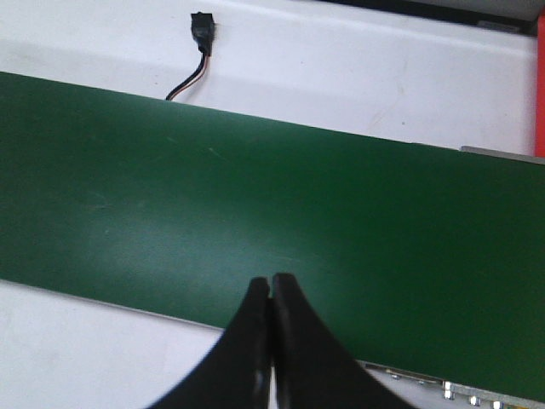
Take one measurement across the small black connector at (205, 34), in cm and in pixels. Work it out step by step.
Real size ≈ 2.0 cm
Endpoints: (192, 34), (214, 34)
Size in pixels = 214 - 192 = 22 px
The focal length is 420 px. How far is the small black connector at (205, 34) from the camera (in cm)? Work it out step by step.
Distance from the camera = focal length * real size / size in pixels = 420 * 2.0 / 22 = 38.2 cm
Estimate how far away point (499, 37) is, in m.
0.395
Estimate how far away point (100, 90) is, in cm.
30.8
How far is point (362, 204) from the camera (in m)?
0.277
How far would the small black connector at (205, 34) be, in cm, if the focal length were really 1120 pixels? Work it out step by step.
Distance from the camera = focal length * real size / size in pixels = 1120 * 2.0 / 22 = 101.8 cm
